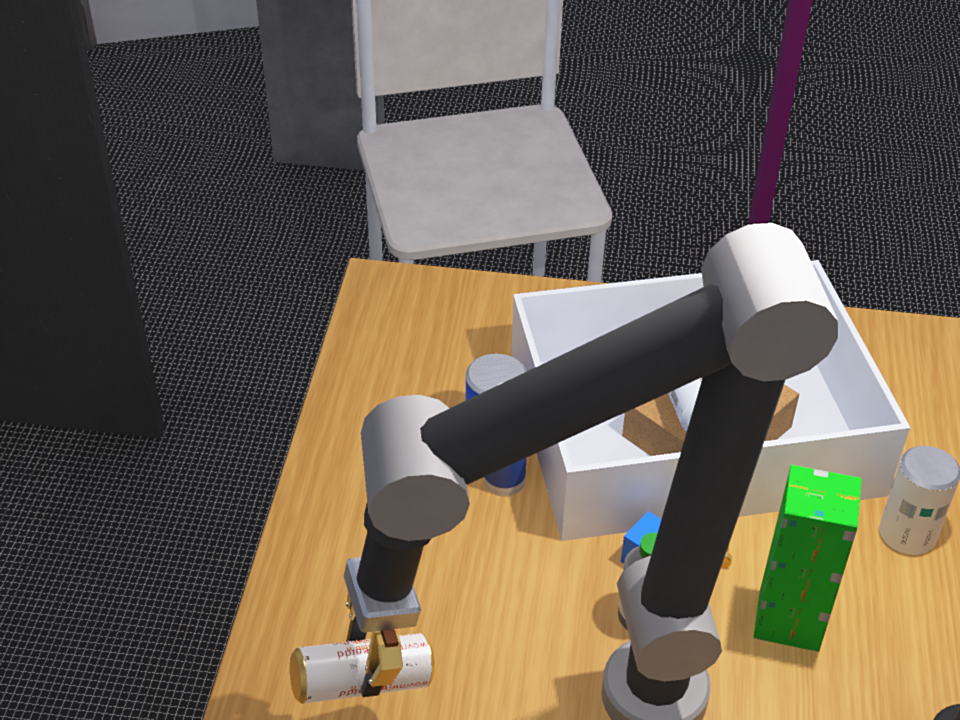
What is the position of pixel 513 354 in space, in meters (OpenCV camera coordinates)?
(0.043, -0.007, 1.821)

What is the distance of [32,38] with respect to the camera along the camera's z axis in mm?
2267

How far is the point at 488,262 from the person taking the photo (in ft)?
10.92

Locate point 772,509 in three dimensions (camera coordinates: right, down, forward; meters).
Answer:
(0.345, 0.176, 1.669)

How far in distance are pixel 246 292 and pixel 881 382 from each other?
1.88m

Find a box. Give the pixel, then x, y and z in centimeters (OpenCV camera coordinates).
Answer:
(807,557), at (33.1, 20.0, 143.1)

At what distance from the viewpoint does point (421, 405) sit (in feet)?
3.96

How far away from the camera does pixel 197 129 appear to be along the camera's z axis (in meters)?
3.70

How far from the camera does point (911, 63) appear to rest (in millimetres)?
3975

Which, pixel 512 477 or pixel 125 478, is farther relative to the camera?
pixel 125 478

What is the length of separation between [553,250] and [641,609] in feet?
6.77

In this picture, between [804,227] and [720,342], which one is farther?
[804,227]

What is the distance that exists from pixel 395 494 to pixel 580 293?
2.210ft

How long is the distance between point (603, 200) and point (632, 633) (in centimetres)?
150.4

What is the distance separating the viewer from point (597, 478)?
5.153 ft

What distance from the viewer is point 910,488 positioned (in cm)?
155.9

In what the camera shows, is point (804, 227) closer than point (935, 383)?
No

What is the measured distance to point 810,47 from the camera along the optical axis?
4.03 meters
